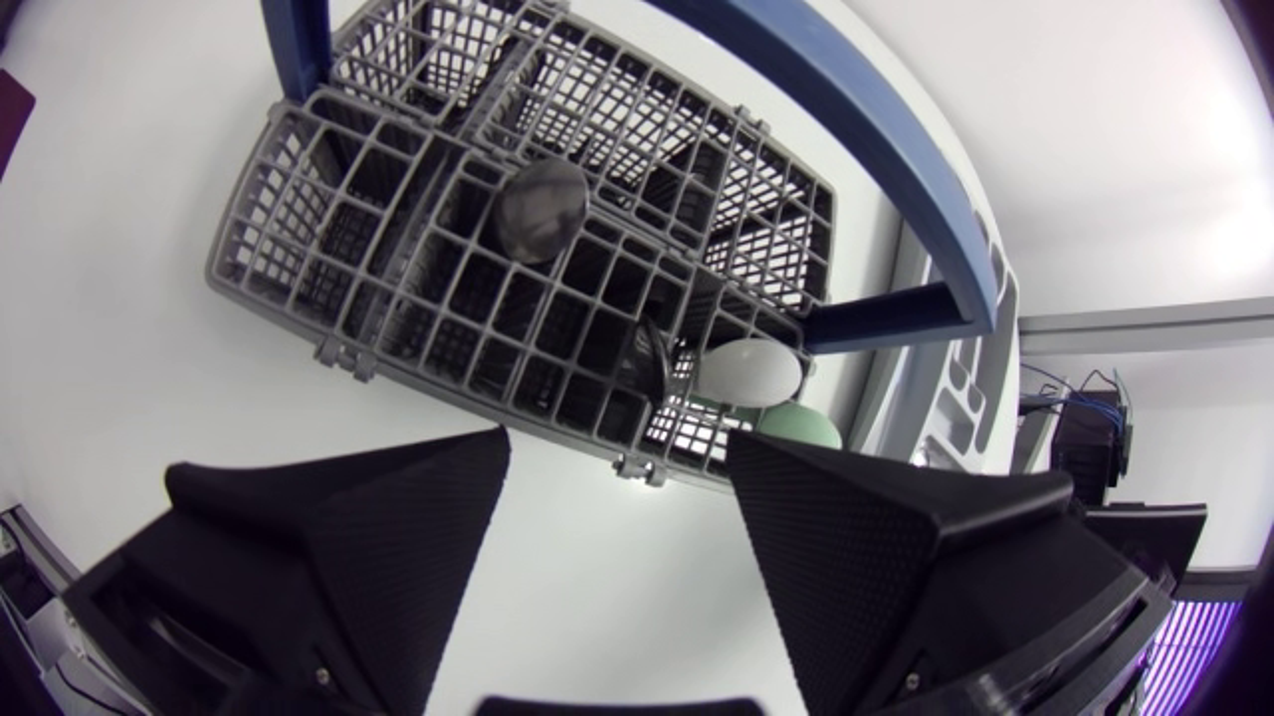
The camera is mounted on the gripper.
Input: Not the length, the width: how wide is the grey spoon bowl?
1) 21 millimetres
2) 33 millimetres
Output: 2
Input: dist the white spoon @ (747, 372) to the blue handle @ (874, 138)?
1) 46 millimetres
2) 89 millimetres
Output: 2
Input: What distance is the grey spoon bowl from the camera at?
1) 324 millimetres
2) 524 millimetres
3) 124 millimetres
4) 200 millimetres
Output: 3
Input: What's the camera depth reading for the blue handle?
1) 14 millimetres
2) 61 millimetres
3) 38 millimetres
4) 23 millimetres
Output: 2
